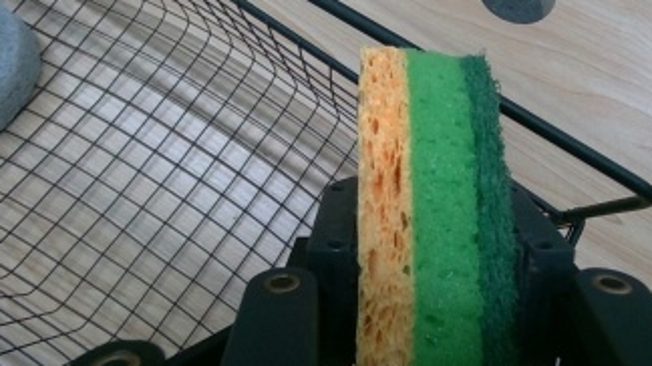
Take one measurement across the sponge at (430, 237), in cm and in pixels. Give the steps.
Real size ~ 2.6 cm
Opposite edges: (359, 237), (512, 237)
Apparent size = 512 - 359 = 153 px
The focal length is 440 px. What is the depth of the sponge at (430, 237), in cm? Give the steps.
Distance = focal length * real size / apparent size = 440 * 2.6 / 153 = 7.5 cm
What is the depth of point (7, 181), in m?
0.199
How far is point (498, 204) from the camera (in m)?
0.076
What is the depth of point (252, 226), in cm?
20.7
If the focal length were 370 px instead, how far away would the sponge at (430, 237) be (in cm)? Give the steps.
Distance = focal length * real size / apparent size = 370 * 2.6 / 153 = 6.3 cm
